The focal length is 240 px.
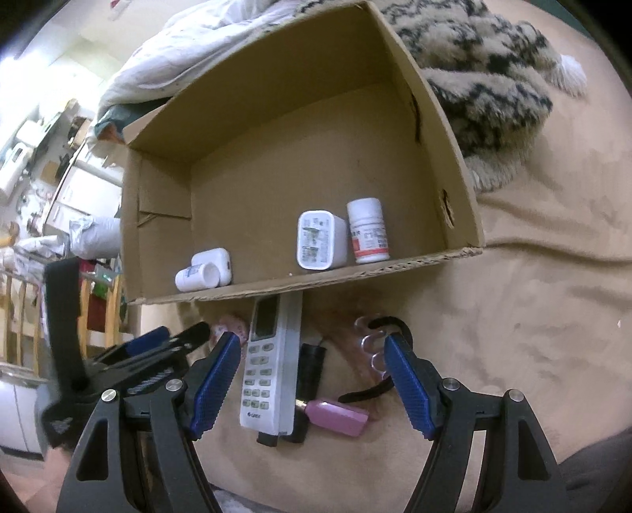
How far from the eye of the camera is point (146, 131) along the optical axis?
17.9 centimetres

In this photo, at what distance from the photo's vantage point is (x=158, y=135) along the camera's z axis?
0.634ft

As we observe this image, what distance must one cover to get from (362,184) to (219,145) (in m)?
0.189

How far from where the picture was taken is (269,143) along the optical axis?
23.0 centimetres

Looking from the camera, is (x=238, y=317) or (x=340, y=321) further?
(x=238, y=317)

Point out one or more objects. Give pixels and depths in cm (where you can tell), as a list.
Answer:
- white pill bottle (369, 231): 17.0 cm
- cardboard box (442, 130): 8.5 cm
- black cable (402, 325)
- tan blanket (544, 316)
- white charger (320, 241): 16.9 cm
- white remote control (268, 366): 16.9 cm

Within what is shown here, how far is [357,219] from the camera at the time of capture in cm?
17.3

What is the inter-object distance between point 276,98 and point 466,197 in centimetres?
20.4

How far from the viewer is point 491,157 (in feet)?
0.489

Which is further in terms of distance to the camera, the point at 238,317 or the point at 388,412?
the point at 238,317

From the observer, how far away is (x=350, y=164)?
0.197m

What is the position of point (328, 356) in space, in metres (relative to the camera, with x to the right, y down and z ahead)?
(0.011, 0.065, 0.184)

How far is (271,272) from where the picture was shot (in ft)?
0.754

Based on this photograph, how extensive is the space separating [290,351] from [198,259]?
0.503 ft

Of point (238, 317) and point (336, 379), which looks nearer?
point (336, 379)

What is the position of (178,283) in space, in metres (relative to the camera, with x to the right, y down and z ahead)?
(-0.143, 0.010, 0.227)

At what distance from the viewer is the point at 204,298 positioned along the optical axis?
0.139 m

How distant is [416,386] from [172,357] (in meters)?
0.144
